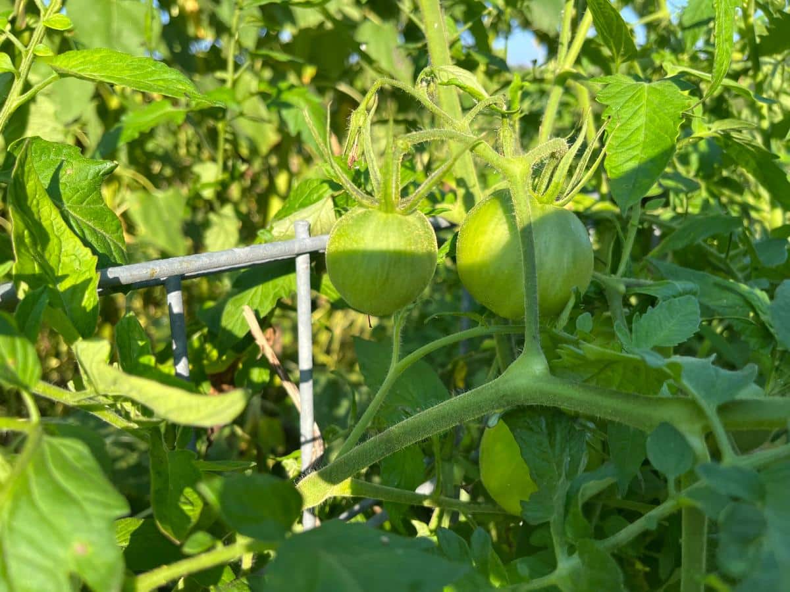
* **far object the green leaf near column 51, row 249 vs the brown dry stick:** The brown dry stick.
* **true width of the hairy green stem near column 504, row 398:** 11 mm.
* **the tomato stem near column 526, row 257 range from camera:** 415 mm.
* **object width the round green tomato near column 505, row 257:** 56 mm.
